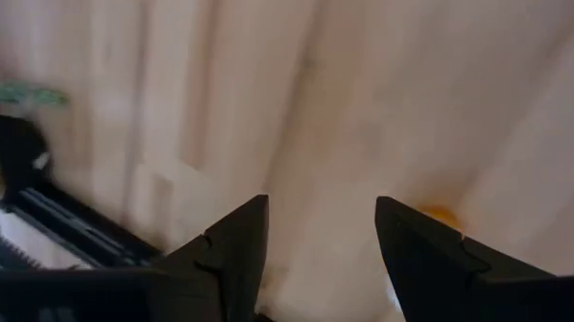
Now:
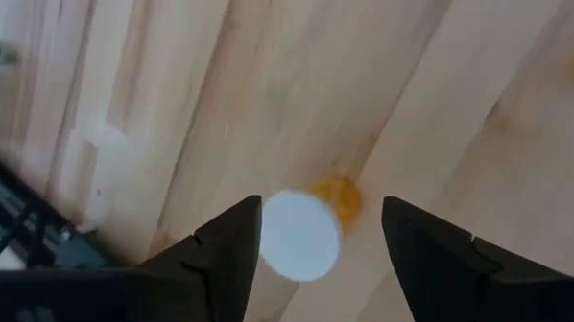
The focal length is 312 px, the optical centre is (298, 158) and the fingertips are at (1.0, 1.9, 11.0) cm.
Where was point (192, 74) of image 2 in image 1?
[268, 113]
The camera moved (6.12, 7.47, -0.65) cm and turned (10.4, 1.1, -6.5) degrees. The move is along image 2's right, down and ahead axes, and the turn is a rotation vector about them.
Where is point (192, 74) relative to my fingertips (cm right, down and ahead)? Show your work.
In image 1: (268, 113)
Lens distortion: small
Without the rotation = (268, 113) rotated by (-10.4, -1.1, 6.5) degrees = (264, 166)
Disparity in y = 166 - 74 = 92 px
Pixels from centre = 166 - 158 = 8 px
Depth = (focal length * move down - pixels from centre * move ahead) / disparity = (312 * 7.47 - 8 * (-0.65)) / 92 = (2330.64 - (-5.2)) / 92 = 2335.84 / 92 = 25.4 cm
Right of the camera = (x - centre x) * depth / focal length = (192 - 298) * 25.4 / 312 = -8.6 cm
Down from the camera = (y - centre y) * depth / focal length = (74 - 158) * 25.4 / 312 = -6.8 cm
Offset = (right, down, depth) - fingertips = (-8.6, -6.8, 25.4) - (1.0, 1.9, 11.0) = (-9.6, -8.7, 14.4) cm
Between the fingers? no
